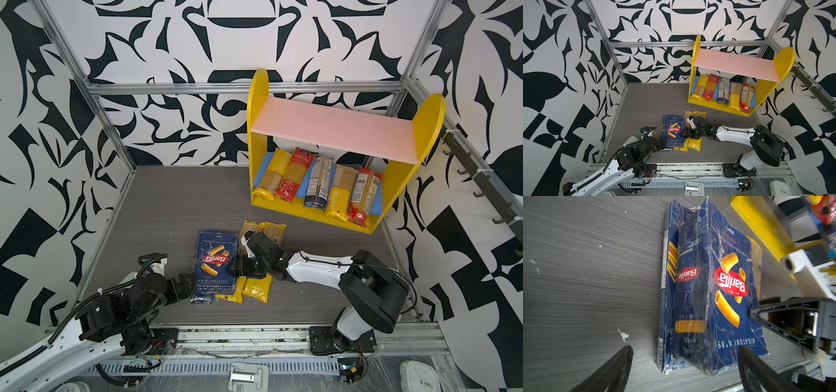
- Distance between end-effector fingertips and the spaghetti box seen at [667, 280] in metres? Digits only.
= 0.102
